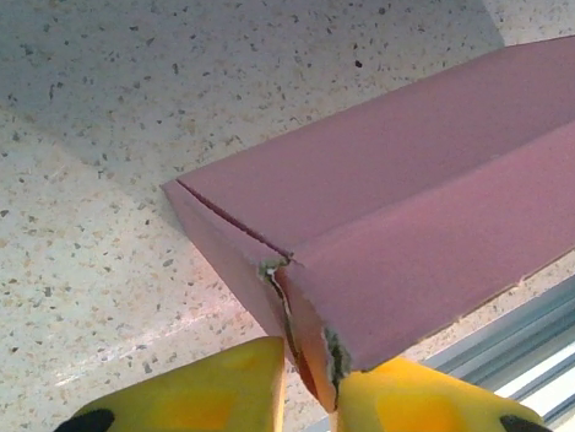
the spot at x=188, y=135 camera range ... 0.20 metres
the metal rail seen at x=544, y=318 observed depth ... 0.31 metres
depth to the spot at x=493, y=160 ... 0.10 metres
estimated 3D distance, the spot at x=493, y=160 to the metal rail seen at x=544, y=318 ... 0.25 metres
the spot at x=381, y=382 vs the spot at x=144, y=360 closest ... the spot at x=381, y=382
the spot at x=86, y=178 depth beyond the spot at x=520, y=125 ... 0.07 metres
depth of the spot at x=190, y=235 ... 0.19 metres
